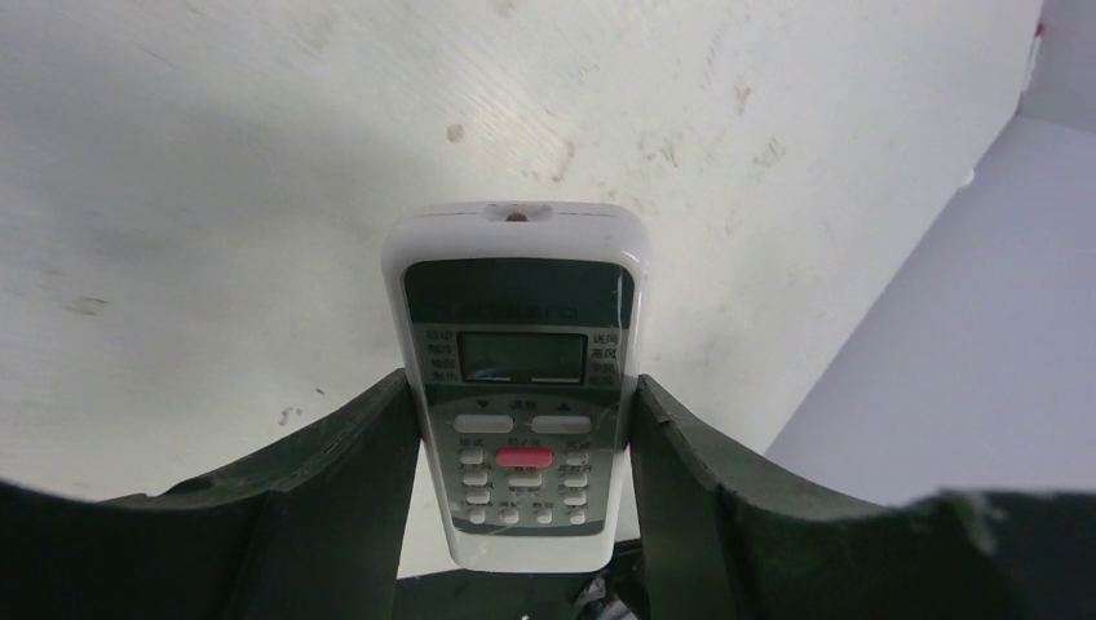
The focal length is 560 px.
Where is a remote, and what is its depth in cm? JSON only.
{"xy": [518, 375], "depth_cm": 12.4}
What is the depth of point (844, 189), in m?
0.48
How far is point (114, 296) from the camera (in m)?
0.16
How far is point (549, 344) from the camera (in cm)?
11.8
